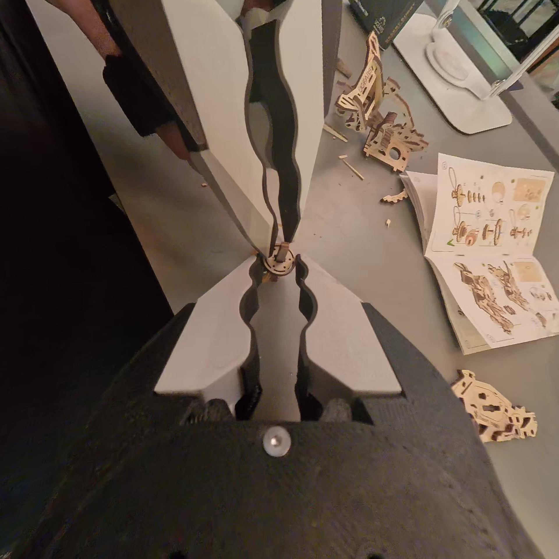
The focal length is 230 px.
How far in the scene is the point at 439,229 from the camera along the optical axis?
210 millimetres

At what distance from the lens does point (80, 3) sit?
7.8cm

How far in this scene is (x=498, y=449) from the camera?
175mm

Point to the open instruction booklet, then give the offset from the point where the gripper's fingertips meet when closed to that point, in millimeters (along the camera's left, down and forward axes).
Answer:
(484,257), offset (-207, -8, 85)

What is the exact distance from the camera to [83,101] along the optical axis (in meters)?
0.16

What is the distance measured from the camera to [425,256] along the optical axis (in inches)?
8.40

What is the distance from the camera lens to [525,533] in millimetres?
42

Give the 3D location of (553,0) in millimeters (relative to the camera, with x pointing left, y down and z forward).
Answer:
(-1677, -1707, 1433)

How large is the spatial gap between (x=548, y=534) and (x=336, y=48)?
1.093ft

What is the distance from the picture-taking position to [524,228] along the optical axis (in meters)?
0.26

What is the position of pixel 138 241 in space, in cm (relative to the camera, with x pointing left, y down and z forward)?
(8.9, -2.4, 14.8)

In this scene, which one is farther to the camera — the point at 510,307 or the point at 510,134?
the point at 510,134

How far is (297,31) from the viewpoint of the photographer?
0.09 metres

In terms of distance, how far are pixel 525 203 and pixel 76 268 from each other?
39.9 centimetres

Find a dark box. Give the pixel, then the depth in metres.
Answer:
[382,21], 0.286 metres

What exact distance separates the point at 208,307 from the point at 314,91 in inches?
4.13

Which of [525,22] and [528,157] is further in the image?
[525,22]

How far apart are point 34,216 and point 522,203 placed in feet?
1.35

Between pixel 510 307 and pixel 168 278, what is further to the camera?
pixel 510 307
